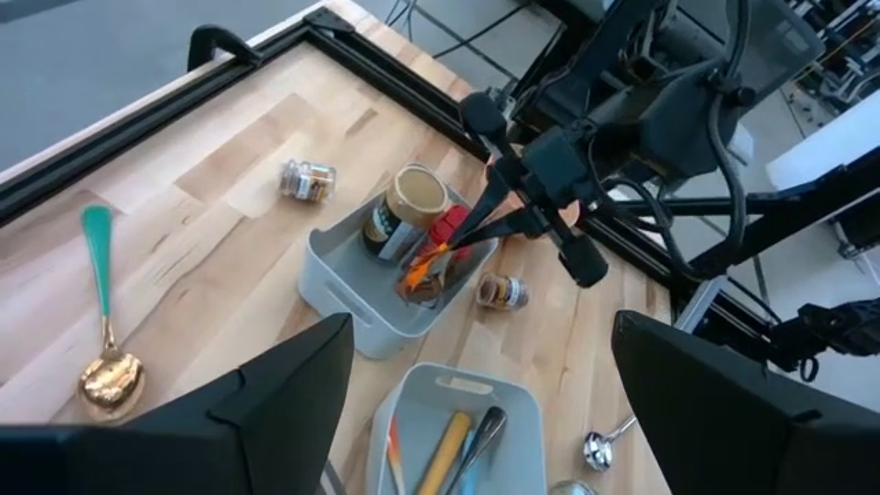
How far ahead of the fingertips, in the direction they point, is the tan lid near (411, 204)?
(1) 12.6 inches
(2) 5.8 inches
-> 1
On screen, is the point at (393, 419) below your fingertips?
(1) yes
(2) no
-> 1
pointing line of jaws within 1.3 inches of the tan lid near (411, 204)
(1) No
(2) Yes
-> 1
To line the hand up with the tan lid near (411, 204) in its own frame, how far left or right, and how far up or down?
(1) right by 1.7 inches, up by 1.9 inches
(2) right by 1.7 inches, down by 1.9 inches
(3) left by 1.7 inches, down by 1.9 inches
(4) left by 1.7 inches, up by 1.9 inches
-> 3
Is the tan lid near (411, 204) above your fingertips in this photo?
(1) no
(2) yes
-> 2
